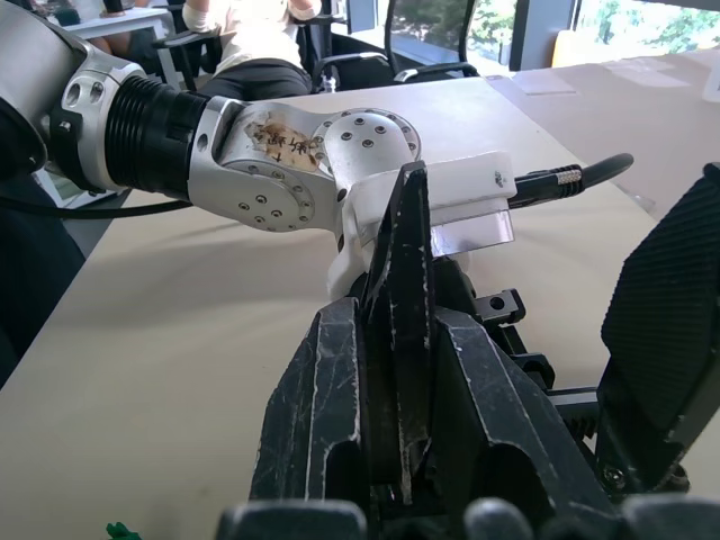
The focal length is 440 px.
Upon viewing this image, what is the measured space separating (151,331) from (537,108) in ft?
1.441

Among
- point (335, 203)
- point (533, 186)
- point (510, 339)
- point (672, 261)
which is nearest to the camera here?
point (672, 261)

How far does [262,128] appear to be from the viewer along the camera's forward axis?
0.719 ft

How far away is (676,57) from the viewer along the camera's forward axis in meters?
0.598

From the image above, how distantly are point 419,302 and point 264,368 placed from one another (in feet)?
0.509

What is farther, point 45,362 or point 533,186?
point 45,362

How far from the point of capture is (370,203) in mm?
138

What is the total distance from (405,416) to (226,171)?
0.549ft

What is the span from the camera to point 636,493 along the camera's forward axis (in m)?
0.093

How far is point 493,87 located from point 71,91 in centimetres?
48.0

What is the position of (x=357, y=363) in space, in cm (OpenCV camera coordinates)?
(-0.1, 1.5, 6.7)

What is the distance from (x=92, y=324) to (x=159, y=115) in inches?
4.96

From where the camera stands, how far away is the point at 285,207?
0.750 feet

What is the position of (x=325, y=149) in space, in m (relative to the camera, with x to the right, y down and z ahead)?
(-0.017, -0.057, 0.216)

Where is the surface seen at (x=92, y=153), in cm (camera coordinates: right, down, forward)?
(-12.7, -5.3, 20.8)

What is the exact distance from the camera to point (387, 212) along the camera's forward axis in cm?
9.4

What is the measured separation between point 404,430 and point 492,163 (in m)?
0.076

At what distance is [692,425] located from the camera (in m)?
0.080

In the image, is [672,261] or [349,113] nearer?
[672,261]

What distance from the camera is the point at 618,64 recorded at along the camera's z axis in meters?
0.594

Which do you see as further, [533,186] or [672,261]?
[533,186]

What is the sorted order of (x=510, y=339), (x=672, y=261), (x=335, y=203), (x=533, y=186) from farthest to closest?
(x=335, y=203), (x=510, y=339), (x=533, y=186), (x=672, y=261)

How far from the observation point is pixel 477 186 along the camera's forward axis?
0.389 feet
